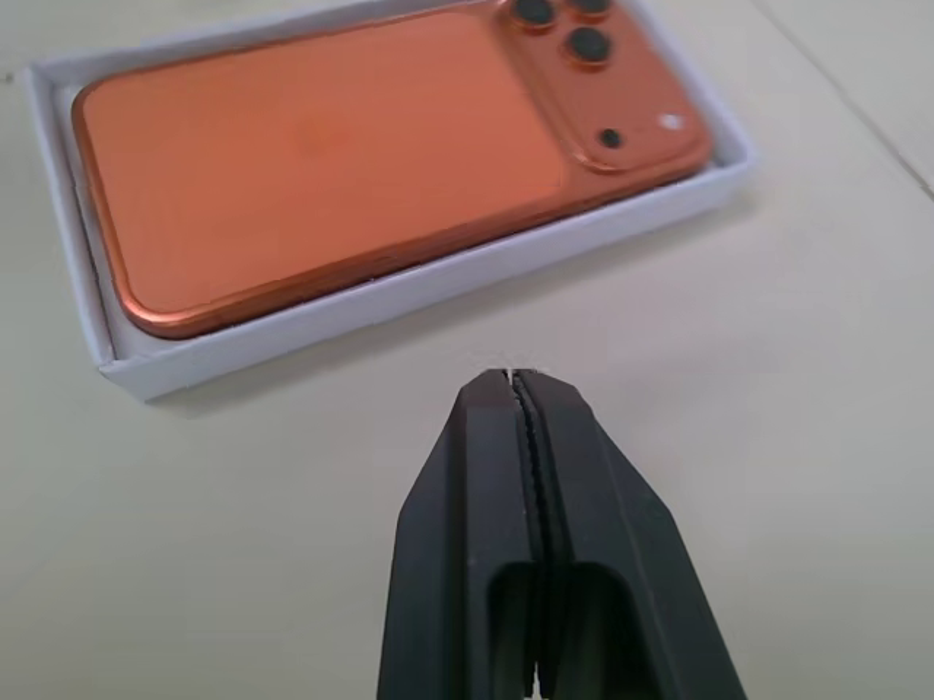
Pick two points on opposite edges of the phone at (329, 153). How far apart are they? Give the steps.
Physical size ~ 18.2 cm
Edges: (100, 221), (660, 57)
Apparent size = sqrt((660 - 100)**2 + (221 - 57)**2) = 584 px
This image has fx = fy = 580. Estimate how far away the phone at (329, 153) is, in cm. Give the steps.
Distance from the camera = focal length * physical size / apparent size = 580 * 18.2 / 584 = 18.1 cm
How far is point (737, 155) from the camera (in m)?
0.19
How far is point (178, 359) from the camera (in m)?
0.14
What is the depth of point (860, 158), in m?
0.21
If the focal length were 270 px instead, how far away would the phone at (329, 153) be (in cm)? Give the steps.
Distance from the camera = focal length * physical size / apparent size = 270 * 18.2 / 584 = 8.4 cm
